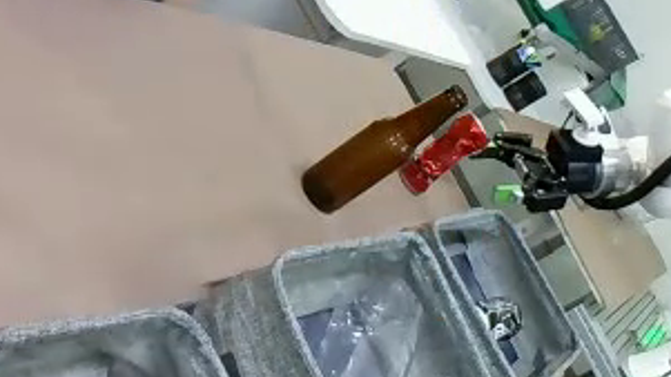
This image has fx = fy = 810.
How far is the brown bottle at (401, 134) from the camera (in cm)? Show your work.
Actual span: about 19.1 cm
Opposite edges: (310, 197), (463, 92)
Apparent span = sqrt((463 - 310)^2 + (197 - 92)^2) = 186 px
Distance = focal length * actual span / apparent span = 810 * 19.1 / 186 = 83.2 cm
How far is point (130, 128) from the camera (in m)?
0.645
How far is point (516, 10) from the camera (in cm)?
222.1
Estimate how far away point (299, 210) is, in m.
0.806
